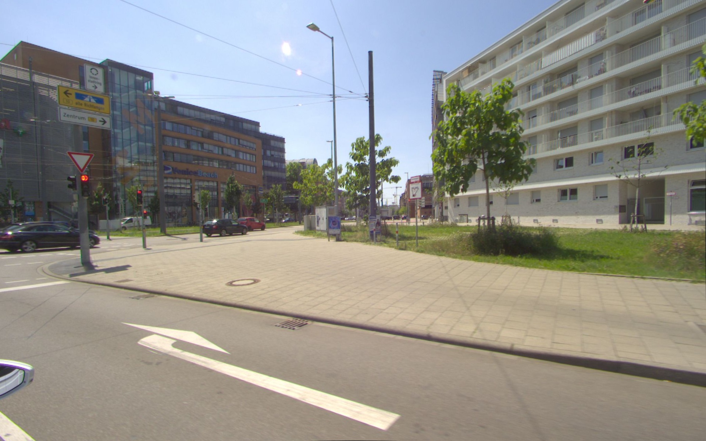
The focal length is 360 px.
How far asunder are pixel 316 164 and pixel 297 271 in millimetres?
22462

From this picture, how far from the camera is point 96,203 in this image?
54.3 meters

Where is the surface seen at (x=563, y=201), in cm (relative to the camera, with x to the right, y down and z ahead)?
(2145, -250, 3688)

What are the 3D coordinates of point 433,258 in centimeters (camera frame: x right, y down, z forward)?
(248, 91, 1115)

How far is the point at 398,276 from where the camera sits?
8408 millimetres

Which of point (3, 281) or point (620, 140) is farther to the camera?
point (620, 140)

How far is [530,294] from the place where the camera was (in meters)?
6.40

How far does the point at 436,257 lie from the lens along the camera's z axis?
11.4 metres

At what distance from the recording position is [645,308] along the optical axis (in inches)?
216

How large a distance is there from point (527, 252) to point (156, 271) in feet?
37.3

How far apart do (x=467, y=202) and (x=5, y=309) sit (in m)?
50.2

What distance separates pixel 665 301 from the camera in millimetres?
5809

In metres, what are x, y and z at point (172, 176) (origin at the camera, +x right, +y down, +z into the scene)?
(-39.42, -10.56, 78.46)

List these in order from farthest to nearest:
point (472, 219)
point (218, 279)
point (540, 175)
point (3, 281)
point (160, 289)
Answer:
point (472, 219) > point (540, 175) > point (3, 281) > point (218, 279) > point (160, 289)

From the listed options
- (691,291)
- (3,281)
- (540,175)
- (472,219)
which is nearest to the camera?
(691,291)

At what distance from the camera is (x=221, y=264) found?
11327 millimetres

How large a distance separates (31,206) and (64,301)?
6436cm

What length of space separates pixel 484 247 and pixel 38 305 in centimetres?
1125

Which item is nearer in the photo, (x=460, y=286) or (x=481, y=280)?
(x=460, y=286)

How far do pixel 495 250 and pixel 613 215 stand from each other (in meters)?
27.7

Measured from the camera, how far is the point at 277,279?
8526mm

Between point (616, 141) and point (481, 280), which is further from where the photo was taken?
point (616, 141)

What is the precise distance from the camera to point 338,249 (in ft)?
47.4
